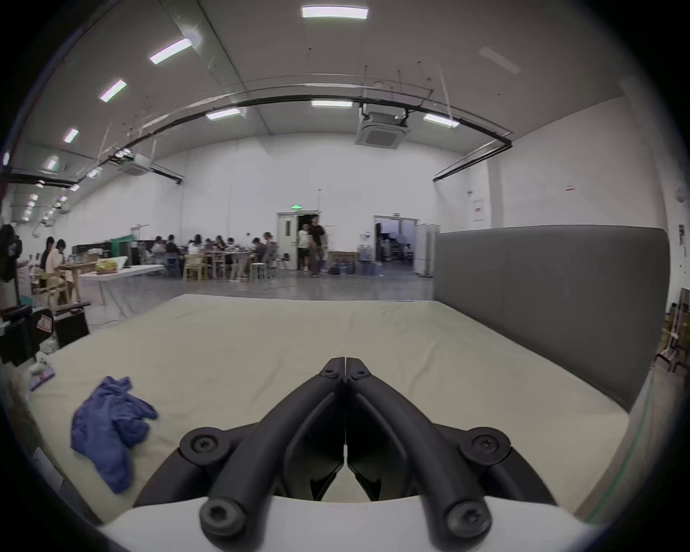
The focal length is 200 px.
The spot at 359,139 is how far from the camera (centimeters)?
The spot at 359,139 sits about 386.9 cm away.
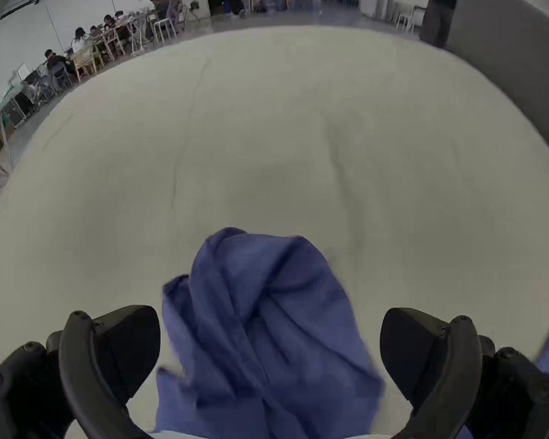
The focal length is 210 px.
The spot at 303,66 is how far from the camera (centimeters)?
The spot at 303,66 sits about 33.1 cm away.
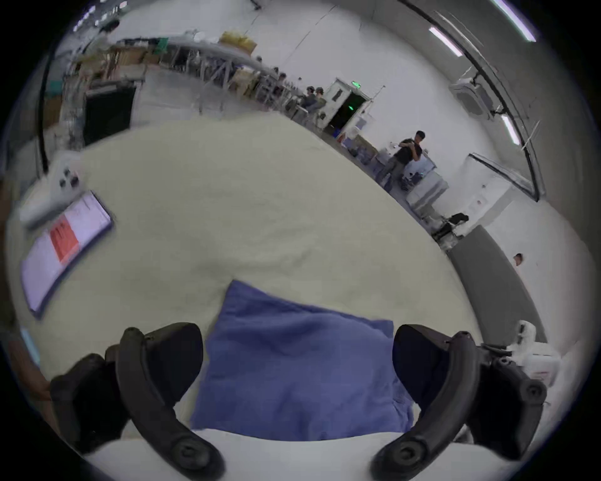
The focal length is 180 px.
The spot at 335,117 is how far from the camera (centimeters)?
The spot at 335,117 sits about 590.0 cm away.
